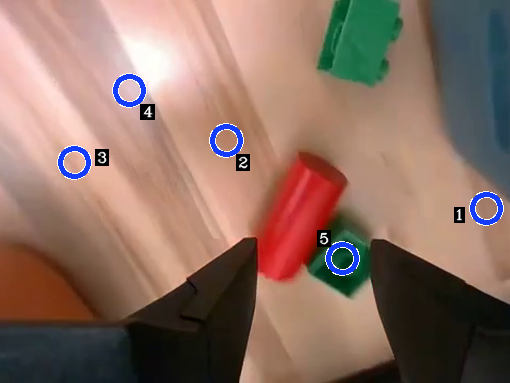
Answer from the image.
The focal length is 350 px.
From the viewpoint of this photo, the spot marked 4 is 6.3 inches away.
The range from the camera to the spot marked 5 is 7.1 inches.
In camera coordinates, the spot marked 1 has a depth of 7.6 inches.
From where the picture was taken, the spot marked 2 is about 6.7 inches away.
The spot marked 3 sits 6.8 inches from the camera.
